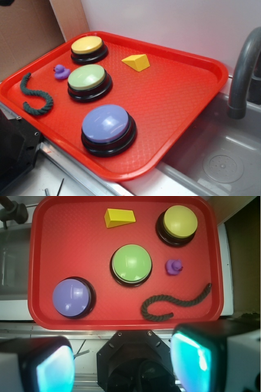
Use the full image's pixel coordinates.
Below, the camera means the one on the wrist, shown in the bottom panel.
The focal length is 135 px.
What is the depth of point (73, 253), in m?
0.284
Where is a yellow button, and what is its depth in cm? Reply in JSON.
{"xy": [180, 222], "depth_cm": 26.3}
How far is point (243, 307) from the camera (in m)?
0.276
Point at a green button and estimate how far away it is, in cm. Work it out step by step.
Location: (131, 263)
Edges: (131, 244), (131, 285)
Size in pixels = 285 − 244 = 41 px
Real size ≈ 7.9 cm
Distance = focal length × real size / size in pixels = 135 × 7.9 / 41 = 26.0 cm
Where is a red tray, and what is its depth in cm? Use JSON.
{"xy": [40, 257], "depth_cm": 28.2}
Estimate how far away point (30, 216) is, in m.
0.293
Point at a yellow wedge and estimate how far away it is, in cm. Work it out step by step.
Location: (118, 217)
Edges: (104, 219), (133, 212)
Size in pixels = √((133 − 104)² + (219 − 212)²) = 30 px
Real size ≈ 6.4 cm
Distance = focal length × real size / size in pixels = 135 × 6.4 / 30 = 28.8 cm
